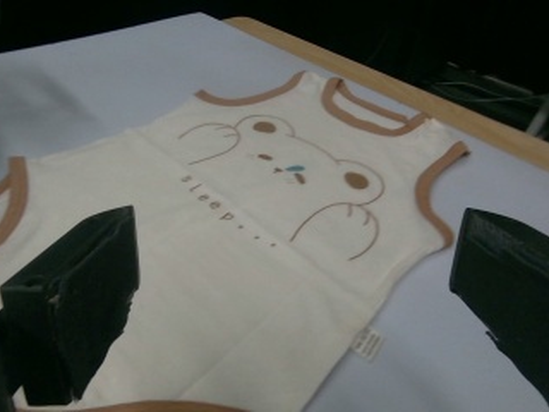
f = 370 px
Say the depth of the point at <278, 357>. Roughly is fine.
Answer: Depth: 8 inches.
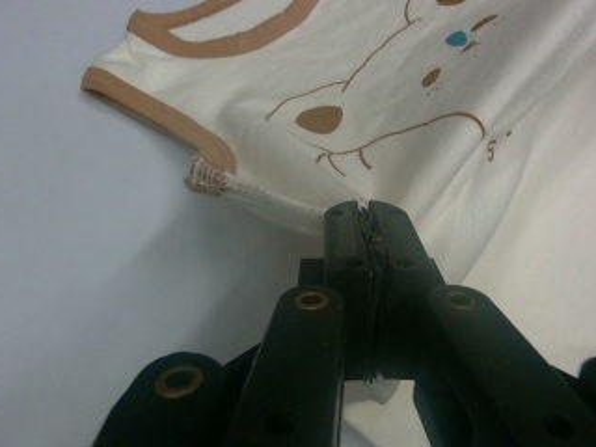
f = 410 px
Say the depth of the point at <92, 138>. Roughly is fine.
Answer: Depth: 8 inches.
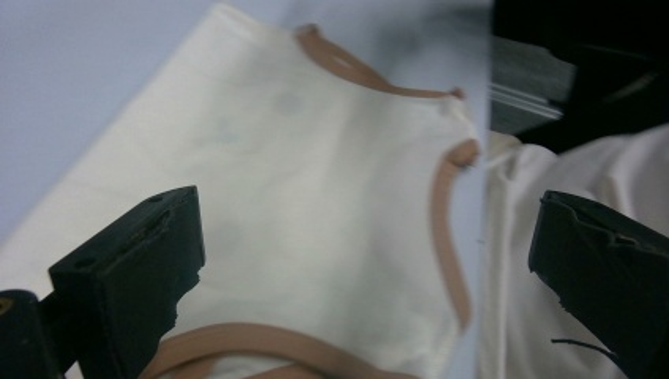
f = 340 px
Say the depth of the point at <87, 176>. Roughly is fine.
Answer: Depth: 8 inches.
